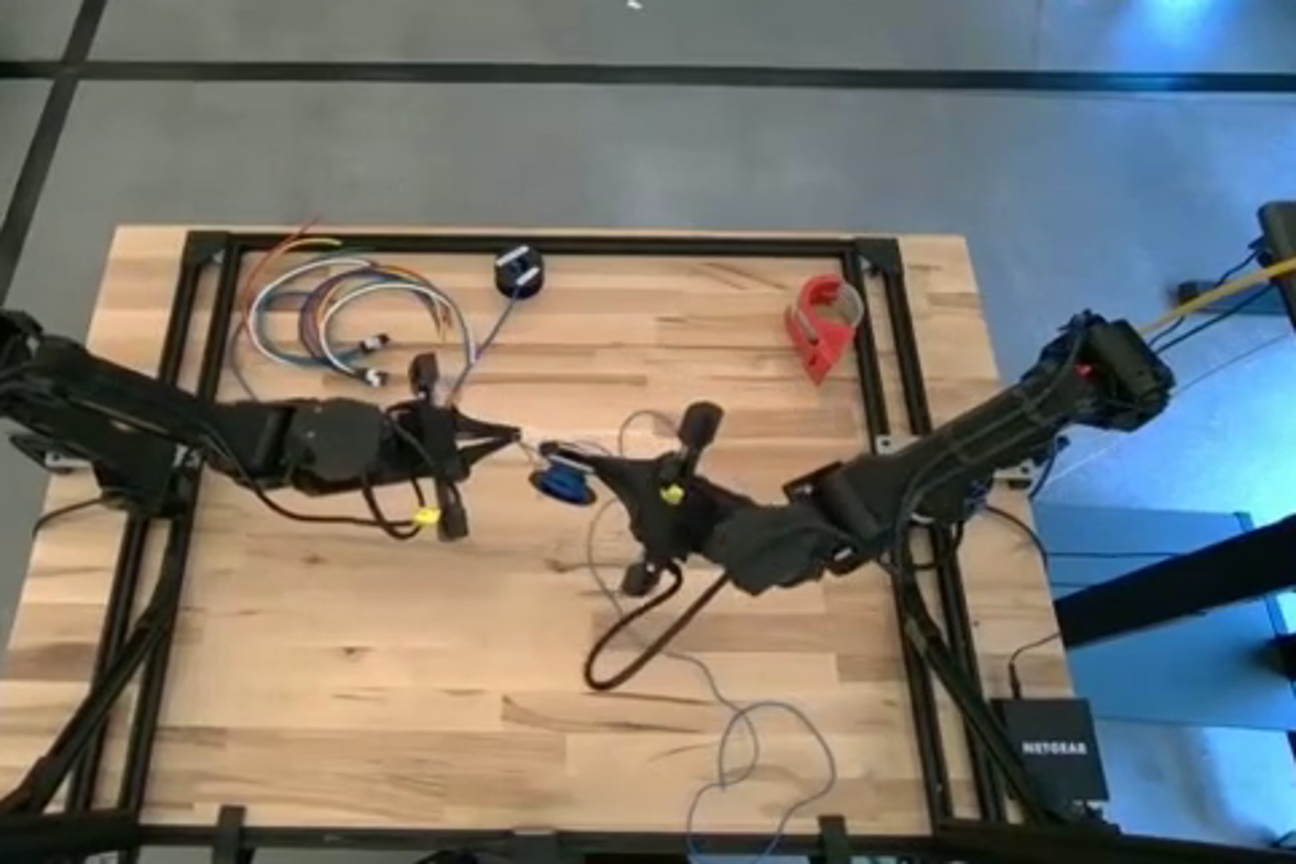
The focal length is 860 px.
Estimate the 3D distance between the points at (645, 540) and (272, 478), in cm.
33.3
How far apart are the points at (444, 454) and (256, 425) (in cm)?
17.4
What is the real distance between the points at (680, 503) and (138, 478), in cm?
57.3
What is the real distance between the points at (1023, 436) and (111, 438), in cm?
83.7
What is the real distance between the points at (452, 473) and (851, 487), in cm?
36.0
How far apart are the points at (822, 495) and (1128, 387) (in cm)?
25.7
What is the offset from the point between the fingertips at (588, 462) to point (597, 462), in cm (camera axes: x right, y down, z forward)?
0.7, -0.1, -1.0
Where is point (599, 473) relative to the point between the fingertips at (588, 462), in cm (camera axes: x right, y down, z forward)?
0.9, 0.9, -1.2
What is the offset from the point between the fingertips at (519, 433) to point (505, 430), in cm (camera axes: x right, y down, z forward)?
-1.3, -0.3, -1.2
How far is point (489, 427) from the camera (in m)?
0.85
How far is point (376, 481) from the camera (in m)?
0.81
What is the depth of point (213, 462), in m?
0.78
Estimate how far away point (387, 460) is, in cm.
79.9
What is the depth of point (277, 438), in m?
0.78
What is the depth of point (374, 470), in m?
0.80
